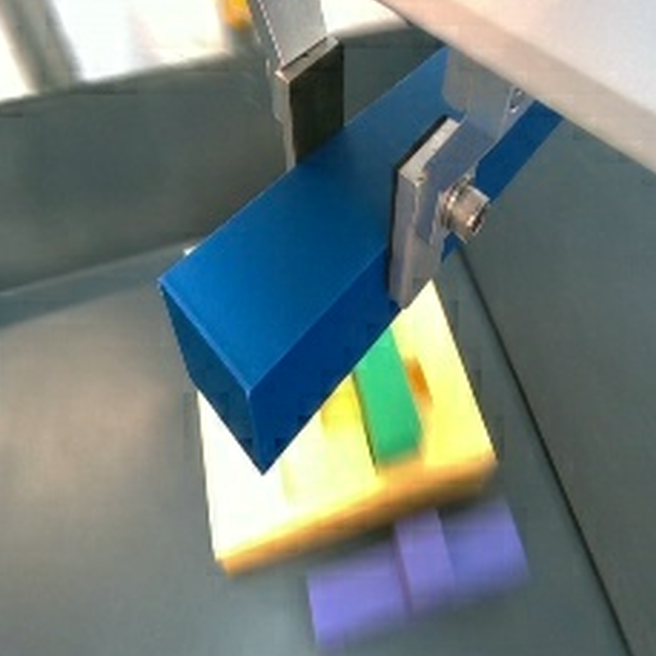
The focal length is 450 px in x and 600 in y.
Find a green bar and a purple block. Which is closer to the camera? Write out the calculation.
Green bar: at (382, 388), depth ≈ 36.0 cm
Purple block: at (425, 560), depth ≈ 28.6 cm
Depths: 28.6 < 36.0
Closer to the camera: purple block
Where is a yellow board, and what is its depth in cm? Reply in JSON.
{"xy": [328, 485], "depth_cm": 35.4}
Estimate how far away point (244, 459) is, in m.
0.36
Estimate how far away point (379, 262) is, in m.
0.13
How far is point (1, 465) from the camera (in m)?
0.41
